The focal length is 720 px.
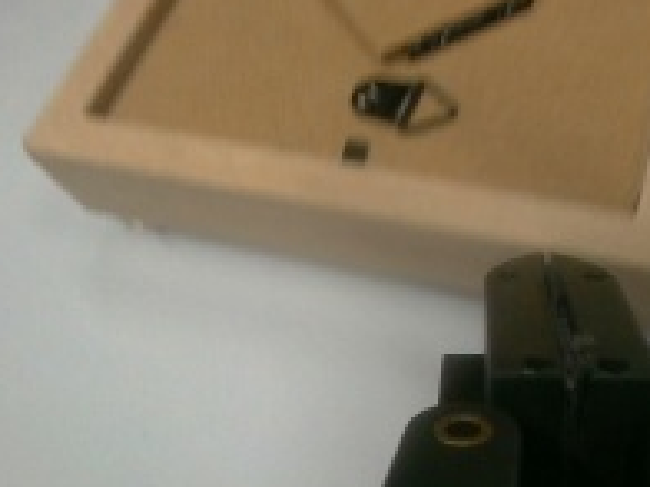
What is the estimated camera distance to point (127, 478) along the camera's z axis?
0.142 m

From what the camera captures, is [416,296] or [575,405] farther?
[416,296]

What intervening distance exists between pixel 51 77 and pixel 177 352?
8.9 cm

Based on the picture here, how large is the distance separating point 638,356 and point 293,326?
0.088m

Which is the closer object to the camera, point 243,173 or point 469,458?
point 469,458

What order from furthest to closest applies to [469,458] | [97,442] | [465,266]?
[97,442]
[465,266]
[469,458]

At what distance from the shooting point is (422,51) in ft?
0.461

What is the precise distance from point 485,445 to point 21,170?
0.153 m

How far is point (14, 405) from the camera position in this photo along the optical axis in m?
0.156

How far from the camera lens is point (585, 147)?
4.85 inches

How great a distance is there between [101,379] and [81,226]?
0.125 feet

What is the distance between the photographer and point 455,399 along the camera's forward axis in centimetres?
8.0

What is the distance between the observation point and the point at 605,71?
12.9 cm

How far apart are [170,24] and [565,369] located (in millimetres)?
118

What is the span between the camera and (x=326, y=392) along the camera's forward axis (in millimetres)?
139

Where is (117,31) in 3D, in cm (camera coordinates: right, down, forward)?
(-3.9, -4.2, 15.6)

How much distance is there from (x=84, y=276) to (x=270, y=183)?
58 mm

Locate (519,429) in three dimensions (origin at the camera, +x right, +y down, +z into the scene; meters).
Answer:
(0.020, 0.019, 0.071)

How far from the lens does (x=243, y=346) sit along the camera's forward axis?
0.488 ft

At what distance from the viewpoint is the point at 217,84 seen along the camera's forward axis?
0.148 meters

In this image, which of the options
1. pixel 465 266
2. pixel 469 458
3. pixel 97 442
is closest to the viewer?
pixel 469 458

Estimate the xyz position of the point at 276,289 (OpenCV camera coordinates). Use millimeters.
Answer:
(-9, 10, 153)
